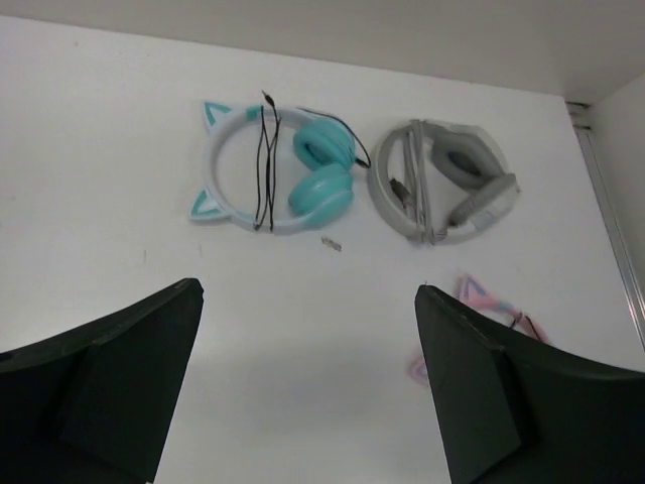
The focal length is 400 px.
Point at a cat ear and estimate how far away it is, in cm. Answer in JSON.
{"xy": [207, 209], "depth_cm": 49.4}
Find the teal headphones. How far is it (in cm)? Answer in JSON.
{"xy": [324, 140], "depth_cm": 50.6}
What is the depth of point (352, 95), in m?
0.634
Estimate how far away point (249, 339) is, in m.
0.478
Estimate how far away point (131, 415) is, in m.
0.097
